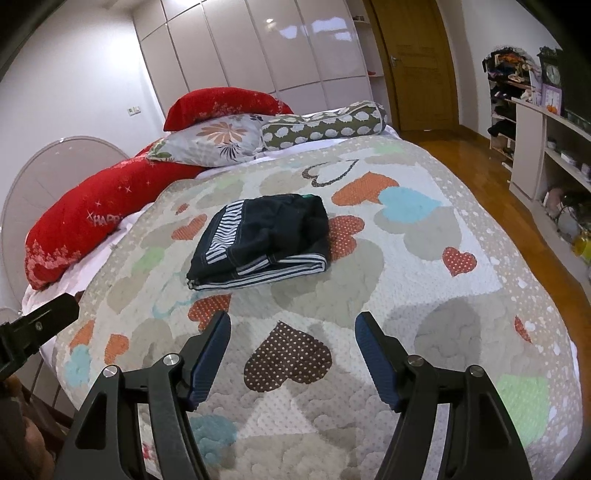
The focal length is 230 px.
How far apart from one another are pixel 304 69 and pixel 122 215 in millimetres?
1867

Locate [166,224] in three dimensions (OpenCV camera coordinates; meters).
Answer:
(-0.309, -0.074, 0.499)

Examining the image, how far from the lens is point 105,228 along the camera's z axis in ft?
2.030

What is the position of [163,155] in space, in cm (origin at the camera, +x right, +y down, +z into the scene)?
(-46.6, -36.1, 67.5)

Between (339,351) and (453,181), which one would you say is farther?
(453,181)

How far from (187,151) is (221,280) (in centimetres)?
63.3

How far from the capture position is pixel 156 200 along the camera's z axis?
0.641 meters

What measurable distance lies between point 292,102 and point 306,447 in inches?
88.31

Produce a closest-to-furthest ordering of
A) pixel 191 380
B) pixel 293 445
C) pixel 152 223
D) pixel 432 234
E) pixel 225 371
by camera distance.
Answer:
1. pixel 191 380
2. pixel 293 445
3. pixel 225 371
4. pixel 432 234
5. pixel 152 223

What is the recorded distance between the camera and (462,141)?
1.856 meters

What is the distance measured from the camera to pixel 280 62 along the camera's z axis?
1486 mm

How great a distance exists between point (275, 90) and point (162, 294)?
2.088m

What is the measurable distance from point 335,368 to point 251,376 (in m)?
0.075

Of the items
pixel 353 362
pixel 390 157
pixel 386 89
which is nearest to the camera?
pixel 353 362

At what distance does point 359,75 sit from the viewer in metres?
1.474

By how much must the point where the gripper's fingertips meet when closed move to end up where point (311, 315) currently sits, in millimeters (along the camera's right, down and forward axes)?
(18, 23, 86)

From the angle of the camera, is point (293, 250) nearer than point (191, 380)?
No

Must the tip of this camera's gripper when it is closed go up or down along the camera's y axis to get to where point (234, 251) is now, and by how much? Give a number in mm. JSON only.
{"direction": "up", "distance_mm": 40}

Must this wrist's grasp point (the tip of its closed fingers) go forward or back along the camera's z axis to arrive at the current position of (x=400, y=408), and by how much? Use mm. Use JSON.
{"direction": "back", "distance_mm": 71}

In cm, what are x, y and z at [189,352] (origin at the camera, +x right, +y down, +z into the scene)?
(-4.1, 4.0, 7.9)

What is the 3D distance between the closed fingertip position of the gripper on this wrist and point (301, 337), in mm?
81

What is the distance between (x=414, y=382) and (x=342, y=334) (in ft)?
0.434

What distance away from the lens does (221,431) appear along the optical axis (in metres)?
0.142

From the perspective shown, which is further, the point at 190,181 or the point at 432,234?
the point at 190,181

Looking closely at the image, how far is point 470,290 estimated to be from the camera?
17.6cm

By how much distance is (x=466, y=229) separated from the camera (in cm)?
23.3

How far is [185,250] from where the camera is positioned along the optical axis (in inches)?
14.86
